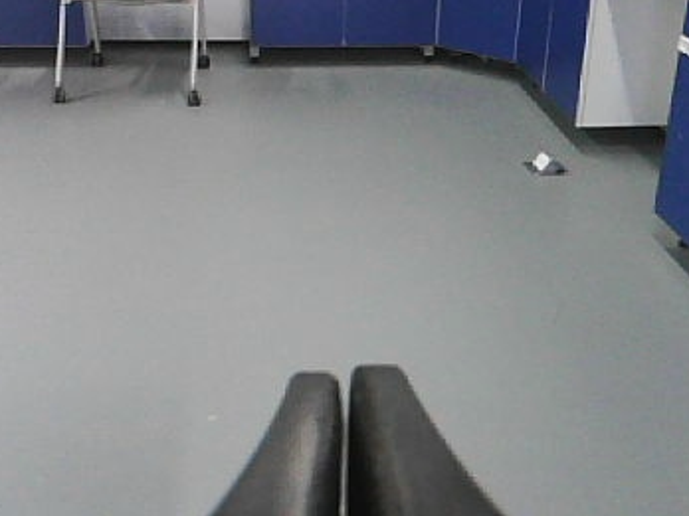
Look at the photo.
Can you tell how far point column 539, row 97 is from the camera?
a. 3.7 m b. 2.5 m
a
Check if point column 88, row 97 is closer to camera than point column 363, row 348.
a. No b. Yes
a
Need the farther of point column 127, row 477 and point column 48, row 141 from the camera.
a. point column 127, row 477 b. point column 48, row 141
b
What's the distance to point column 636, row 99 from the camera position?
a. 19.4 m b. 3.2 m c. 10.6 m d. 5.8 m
b
